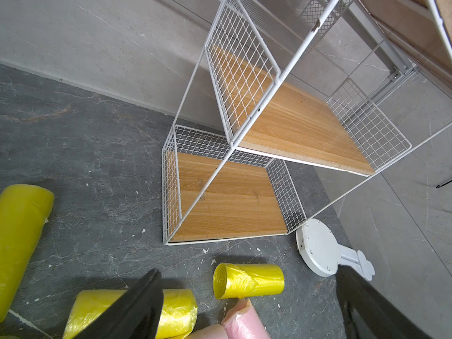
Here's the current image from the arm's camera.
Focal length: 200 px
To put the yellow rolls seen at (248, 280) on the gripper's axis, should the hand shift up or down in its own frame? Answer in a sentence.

You'd move down.

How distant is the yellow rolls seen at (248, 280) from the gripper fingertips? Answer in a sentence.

I estimate 10 inches.

